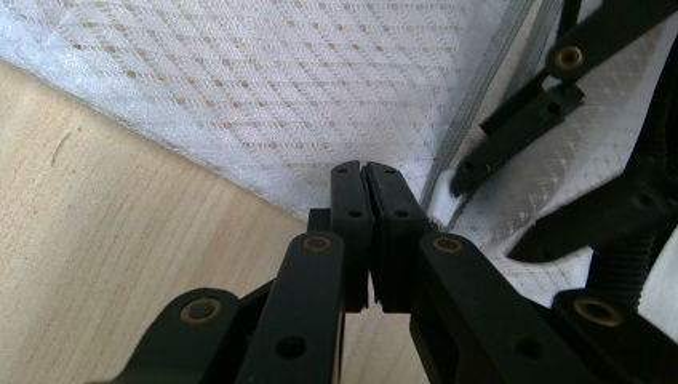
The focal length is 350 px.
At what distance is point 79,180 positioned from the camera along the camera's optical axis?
9.3 centimetres

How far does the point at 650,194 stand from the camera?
0.269 feet

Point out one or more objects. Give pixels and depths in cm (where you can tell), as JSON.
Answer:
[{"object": "zipper", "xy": [480, 96], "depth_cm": 12.1}, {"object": "mesh bag", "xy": [264, 88]}]

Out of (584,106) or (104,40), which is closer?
(104,40)

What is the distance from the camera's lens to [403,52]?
0.115 m

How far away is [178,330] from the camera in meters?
0.049

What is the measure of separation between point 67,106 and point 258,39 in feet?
0.178

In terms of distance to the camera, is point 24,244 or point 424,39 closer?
point 24,244

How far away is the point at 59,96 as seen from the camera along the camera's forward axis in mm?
91

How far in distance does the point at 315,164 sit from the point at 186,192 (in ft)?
0.127

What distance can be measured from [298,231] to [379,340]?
0.045 meters

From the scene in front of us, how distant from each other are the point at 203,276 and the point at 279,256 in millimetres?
22

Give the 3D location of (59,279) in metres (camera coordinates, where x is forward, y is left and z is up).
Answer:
(0.092, 0.074, -0.023)

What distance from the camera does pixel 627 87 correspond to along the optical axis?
134mm

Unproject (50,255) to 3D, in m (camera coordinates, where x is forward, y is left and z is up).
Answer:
(0.091, 0.076, -0.017)

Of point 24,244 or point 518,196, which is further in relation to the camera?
point 518,196

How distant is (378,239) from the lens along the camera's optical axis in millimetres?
73

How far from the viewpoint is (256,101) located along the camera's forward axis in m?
0.103
